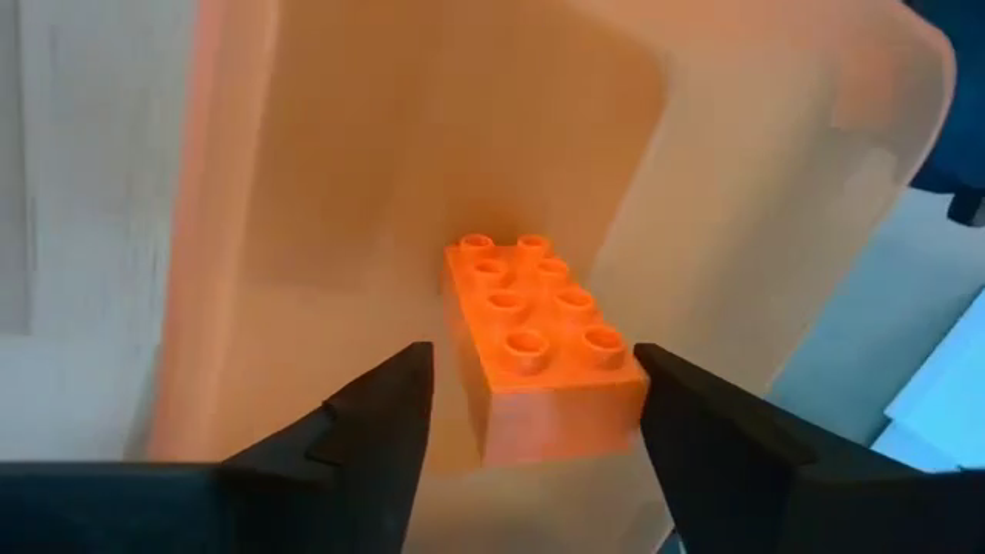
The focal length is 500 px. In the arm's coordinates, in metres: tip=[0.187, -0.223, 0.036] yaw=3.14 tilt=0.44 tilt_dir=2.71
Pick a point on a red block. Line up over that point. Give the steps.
Red block: at (537, 347)
Where the gripper would land: (541, 368)
Offset right in the image ≈ -0.005 m
Offset up in the image ≈ 0.013 m
Image right, in the arm's axes = (cos(yaw), sin(yaw)) = (cos(3.14), sin(3.14)) = (-1.000, 0.002)
Image up, in the arm's axes = (-sin(yaw), cos(yaw)) = (-0.002, -1.000)
Move = offset right × image right + offset up × image up = -0.005 × (-1.000, 0.002) + 0.013 × (-0.002, -1.000) = (0.005, -0.013) m
Goal = tip + move = (0.187, -0.223) + (0.005, -0.013) = (0.192, -0.236) m
Length of the move = √(0.005² + (-0.013)²) = 0.014 m
Lined up before the move (within 0.02 m)? 0.014 < 0.02, so yes
